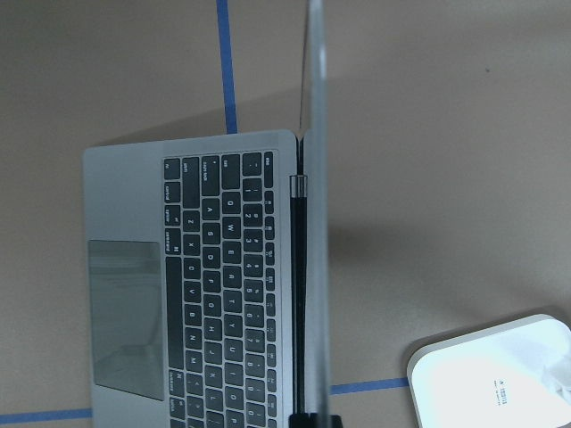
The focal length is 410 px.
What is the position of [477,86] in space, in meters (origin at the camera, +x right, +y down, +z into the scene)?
(0.184, -0.123, 0.396)

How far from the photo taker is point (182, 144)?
333mm

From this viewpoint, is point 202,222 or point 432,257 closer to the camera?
point 202,222

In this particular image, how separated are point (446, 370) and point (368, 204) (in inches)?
7.28

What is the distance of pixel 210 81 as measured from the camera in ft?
1.259

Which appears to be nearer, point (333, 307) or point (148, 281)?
point (148, 281)

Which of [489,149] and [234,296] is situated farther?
[489,149]

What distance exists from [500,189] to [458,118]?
83 millimetres

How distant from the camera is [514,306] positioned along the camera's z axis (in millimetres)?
423

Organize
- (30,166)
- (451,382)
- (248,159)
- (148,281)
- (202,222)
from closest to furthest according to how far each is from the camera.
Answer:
(248,159)
(202,222)
(148,281)
(30,166)
(451,382)

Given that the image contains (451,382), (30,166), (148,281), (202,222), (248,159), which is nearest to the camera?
(248,159)

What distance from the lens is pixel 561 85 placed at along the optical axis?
1.310ft

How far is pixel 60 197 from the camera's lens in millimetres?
389

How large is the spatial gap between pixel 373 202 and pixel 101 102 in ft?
0.894

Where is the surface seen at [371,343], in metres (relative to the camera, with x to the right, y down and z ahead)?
(0.087, 0.130, 0.421)

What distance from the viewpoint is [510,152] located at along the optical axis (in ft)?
1.327

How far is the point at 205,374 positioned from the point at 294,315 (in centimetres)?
9.9

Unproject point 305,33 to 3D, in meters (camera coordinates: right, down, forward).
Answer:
(0.019, -0.169, 0.383)

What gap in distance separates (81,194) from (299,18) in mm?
261

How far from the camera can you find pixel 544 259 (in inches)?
16.49

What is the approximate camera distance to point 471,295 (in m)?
0.420

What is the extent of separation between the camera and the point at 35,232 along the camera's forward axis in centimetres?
39.2

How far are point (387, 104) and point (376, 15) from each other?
8.2 cm
